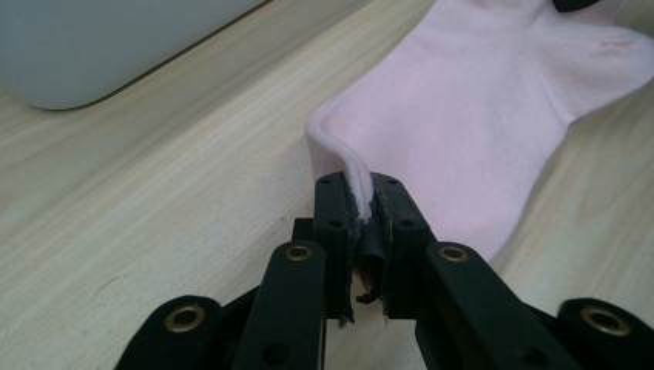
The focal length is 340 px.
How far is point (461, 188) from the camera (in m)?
0.118
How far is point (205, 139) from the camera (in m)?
0.153
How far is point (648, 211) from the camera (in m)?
0.146
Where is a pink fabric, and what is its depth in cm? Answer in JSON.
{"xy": [451, 121], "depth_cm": 13.4}
